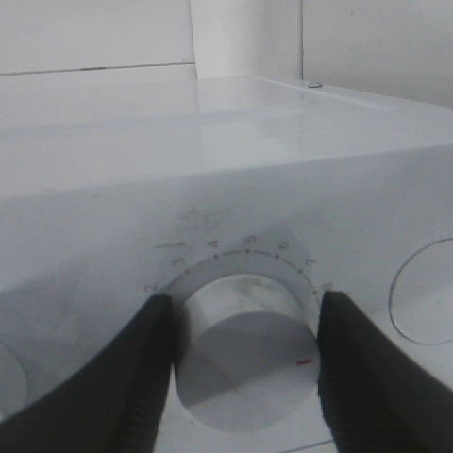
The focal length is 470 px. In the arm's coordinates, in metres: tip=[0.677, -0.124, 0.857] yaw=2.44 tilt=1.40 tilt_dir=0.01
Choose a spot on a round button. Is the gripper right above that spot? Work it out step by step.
Round button: pixel (440, 288)
Where the gripper would land: (242, 330)
Offset right in the picture ≈ -0.002 m
Offset up in the picture ≈ -0.010 m (measured parallel to the ground, though from here the point appears above the landing spot)
Picture right, in the arm's axes = (cos(yaw), sin(yaw)) = (cos(2.44), sin(2.44)) = (-0.764, 0.645)
Picture up, in the arm's axes = (-sin(yaw), cos(yaw)) = (-0.645, -0.764)
Move = offset right · picture right + offset up · picture up = -0.002 · (-0.764, 0.645) + (-0.010) · (-0.645, -0.764) = (0.008, 0.006) m
Goal = tip + move = (0.677, -0.124) + (0.008, 0.006) = (0.685, -0.118) m
Length of the move = √(0.008² + 0.006²) = 0.010 m
Lined up (within 0.02 m)? 0.010 < 0.02, so yes
